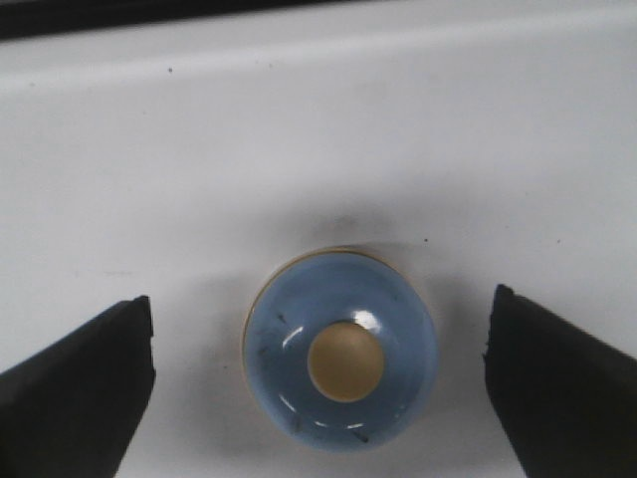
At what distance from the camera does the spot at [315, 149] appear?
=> 18.2 cm
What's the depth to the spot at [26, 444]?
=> 6.5 cm
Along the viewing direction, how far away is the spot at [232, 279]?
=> 17.4 cm
